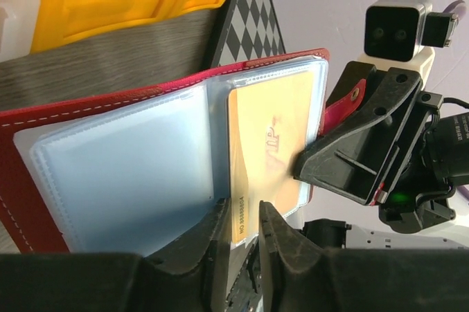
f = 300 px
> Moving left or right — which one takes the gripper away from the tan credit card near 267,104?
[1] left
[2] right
1
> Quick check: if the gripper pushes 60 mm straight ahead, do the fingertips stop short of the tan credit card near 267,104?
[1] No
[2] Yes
1
